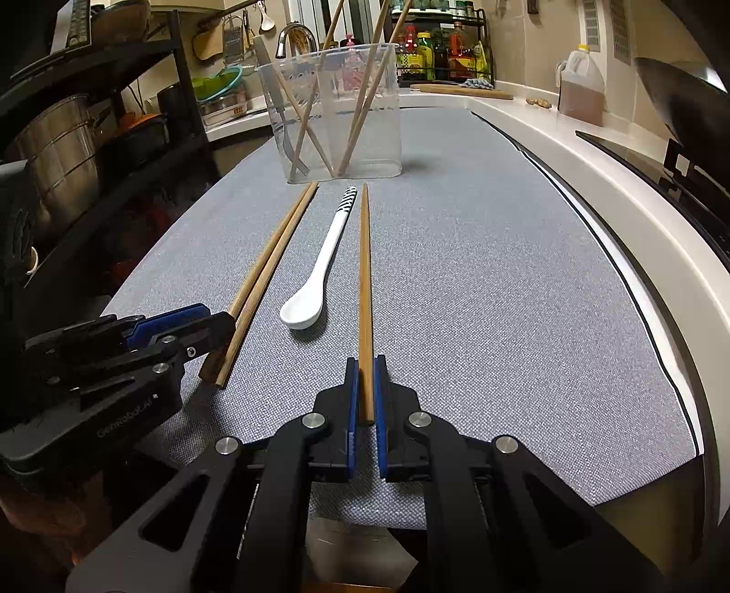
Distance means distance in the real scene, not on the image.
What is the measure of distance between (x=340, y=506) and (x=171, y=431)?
0.097m

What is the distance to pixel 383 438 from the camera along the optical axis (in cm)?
7.3

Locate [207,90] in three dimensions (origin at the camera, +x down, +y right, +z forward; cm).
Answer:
(-89.5, -67.4, 80.7)

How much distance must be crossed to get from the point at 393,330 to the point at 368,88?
0.797 ft

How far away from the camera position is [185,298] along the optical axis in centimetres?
18.5

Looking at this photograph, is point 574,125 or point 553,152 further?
point 574,125

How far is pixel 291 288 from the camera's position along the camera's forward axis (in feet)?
0.582

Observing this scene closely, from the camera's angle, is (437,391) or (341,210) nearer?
(437,391)

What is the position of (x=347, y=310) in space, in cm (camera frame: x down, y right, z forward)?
(0.7, -1.0, 15.9)

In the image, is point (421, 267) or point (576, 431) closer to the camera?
point (576, 431)

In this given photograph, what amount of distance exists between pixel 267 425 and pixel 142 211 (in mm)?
798

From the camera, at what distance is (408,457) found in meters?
0.066

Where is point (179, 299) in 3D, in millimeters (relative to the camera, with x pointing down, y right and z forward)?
(1, -145, 185)

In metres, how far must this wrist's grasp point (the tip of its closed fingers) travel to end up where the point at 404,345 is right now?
0.025

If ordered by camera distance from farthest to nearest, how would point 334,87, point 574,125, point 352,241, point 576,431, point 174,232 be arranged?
1. point 574,125
2. point 174,232
3. point 334,87
4. point 352,241
5. point 576,431

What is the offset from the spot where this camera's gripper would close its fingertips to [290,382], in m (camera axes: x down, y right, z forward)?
(0.005, -0.038, 0.001)

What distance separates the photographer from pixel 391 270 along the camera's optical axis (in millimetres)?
179

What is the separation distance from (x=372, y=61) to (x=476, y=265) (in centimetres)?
22.0

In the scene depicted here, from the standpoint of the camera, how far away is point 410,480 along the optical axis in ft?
0.208

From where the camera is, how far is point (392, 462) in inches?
2.51

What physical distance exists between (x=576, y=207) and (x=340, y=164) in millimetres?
261

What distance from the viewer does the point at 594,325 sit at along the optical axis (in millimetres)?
127

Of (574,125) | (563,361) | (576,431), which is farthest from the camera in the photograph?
(574,125)

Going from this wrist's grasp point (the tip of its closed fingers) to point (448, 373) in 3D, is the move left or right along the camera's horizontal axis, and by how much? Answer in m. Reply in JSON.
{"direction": "right", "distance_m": 0.038}

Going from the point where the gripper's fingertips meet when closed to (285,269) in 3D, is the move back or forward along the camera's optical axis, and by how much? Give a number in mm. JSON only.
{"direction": "forward", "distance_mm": 64}

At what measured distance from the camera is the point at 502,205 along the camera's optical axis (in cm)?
22.5

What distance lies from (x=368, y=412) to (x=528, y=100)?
0.943 meters
